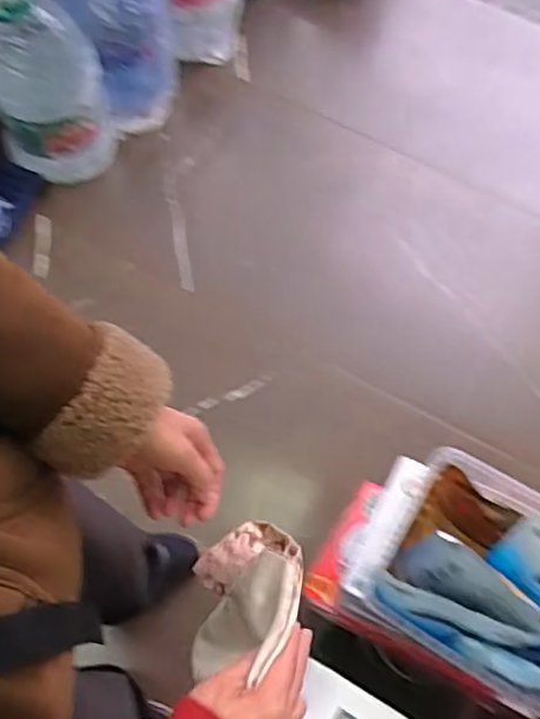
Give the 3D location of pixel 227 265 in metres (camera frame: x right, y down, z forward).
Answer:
(-0.091, -0.205, 1.576)

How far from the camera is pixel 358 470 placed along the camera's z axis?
142.0 centimetres

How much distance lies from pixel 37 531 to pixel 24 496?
35 mm

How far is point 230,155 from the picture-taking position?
168.1 centimetres

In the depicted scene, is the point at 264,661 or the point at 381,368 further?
the point at 381,368

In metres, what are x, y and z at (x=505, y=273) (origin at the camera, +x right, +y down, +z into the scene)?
(0.531, -0.194, 1.593)

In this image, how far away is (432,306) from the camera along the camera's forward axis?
154.8cm

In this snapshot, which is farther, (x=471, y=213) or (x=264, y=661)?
(x=471, y=213)

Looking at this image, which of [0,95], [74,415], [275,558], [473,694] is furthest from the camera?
[0,95]

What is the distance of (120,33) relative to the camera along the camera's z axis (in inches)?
57.61

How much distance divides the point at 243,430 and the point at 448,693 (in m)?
0.649

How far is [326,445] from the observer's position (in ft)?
4.755

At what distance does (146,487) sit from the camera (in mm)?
568

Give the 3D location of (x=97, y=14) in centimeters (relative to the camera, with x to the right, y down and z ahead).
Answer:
(-33.5, -67.3, 143.2)

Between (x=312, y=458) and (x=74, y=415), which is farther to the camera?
(x=312, y=458)

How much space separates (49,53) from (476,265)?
0.981m

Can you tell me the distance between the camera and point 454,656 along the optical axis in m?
0.624

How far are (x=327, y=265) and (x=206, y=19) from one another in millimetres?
617

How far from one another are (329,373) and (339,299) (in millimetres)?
167

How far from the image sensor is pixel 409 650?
97.5 centimetres

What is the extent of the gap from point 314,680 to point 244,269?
3.598 ft

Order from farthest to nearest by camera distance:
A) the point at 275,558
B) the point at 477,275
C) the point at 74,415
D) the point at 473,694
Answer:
1. the point at 477,275
2. the point at 473,694
3. the point at 275,558
4. the point at 74,415

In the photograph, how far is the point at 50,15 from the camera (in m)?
1.391
